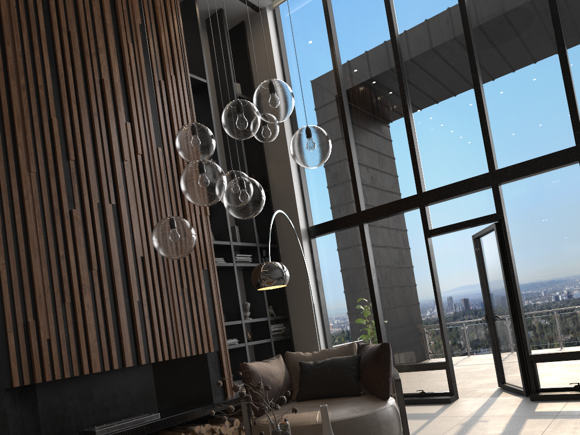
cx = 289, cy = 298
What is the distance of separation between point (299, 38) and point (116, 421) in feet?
18.8

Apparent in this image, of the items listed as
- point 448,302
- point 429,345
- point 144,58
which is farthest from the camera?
point 448,302

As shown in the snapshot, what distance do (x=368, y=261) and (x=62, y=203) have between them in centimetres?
369

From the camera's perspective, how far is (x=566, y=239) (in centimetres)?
517

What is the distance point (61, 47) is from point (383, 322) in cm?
470

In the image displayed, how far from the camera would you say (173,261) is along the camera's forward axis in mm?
5405

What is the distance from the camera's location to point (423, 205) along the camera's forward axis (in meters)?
5.99

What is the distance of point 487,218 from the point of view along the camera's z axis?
5.54 metres

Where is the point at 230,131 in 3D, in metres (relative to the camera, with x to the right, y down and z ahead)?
(-0.28, -0.79, 2.35)

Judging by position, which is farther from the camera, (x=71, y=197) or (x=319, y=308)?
(x=319, y=308)

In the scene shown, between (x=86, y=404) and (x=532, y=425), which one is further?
(x=86, y=404)

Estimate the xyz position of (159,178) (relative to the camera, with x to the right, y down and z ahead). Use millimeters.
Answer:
(-1423, -1309, 5403)

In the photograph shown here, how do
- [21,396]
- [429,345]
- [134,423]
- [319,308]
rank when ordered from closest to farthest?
1. [21,396]
2. [134,423]
3. [429,345]
4. [319,308]

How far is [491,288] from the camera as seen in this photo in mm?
6122

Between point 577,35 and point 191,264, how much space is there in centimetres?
467

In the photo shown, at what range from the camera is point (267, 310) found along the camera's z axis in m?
6.75

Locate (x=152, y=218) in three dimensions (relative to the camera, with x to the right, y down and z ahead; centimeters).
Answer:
(-146, -84, 526)

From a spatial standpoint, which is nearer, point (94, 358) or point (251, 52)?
point (94, 358)

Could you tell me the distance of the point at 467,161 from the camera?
576 centimetres

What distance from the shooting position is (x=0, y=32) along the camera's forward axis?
14.2 ft

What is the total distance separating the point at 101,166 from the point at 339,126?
3348 mm

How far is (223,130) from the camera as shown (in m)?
7.07

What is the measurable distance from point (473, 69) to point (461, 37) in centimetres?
49
